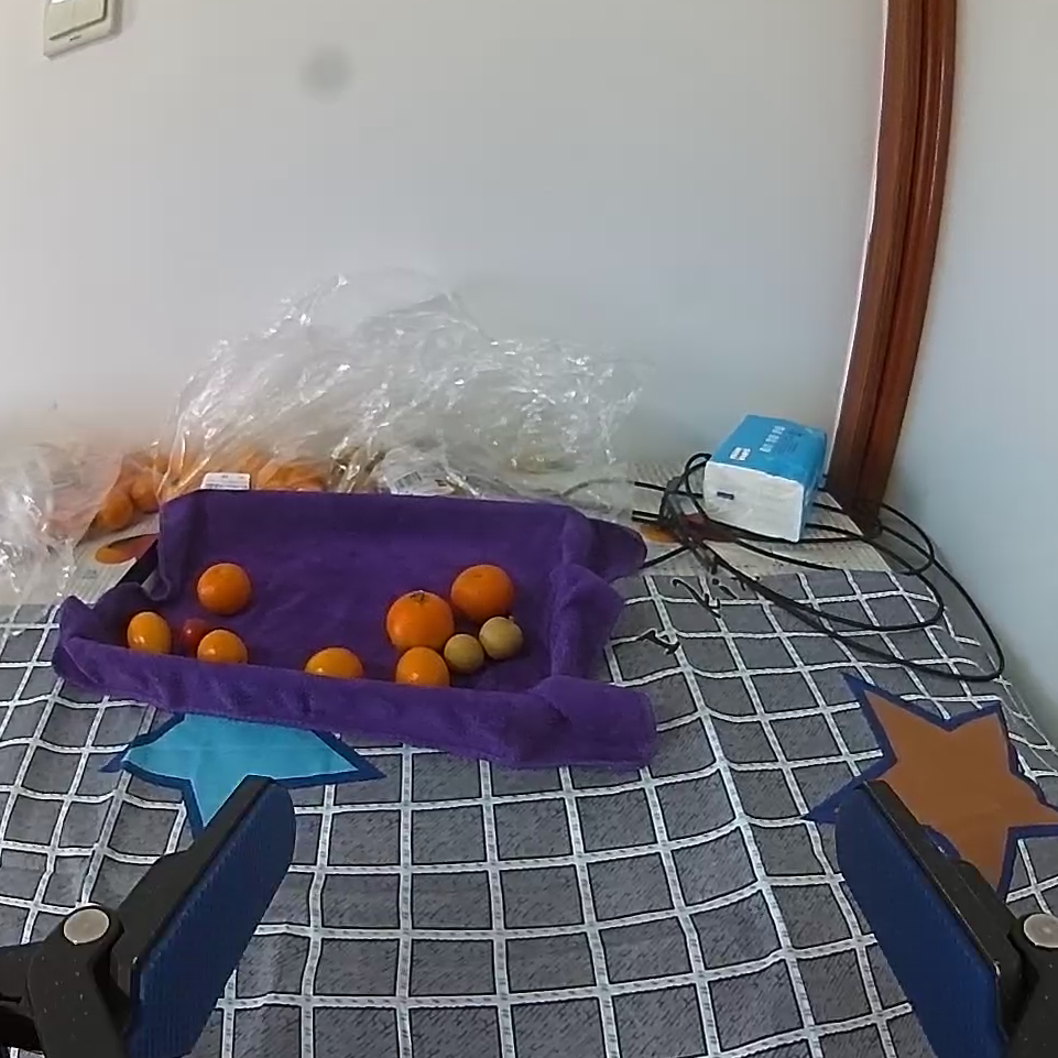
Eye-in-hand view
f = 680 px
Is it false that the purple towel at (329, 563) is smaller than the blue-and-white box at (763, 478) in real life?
yes
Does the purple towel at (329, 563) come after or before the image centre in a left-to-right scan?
before
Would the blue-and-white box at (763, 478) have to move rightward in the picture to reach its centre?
no
